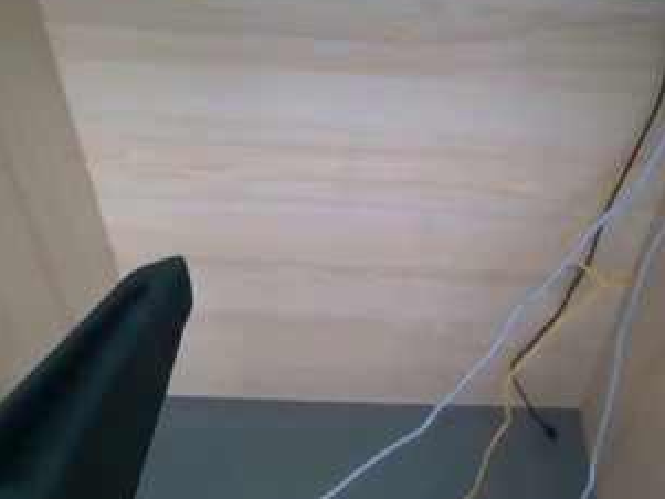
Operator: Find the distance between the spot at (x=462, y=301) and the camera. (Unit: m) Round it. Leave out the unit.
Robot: 1.12
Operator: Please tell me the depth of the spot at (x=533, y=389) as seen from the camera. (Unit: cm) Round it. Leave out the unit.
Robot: 123
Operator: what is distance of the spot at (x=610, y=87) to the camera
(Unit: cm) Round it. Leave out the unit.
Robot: 87
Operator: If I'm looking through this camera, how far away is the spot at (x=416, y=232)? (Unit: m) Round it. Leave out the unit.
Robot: 1.04
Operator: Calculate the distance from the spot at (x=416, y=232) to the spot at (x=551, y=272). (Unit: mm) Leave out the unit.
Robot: 212
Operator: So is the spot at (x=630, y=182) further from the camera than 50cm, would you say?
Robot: Yes.
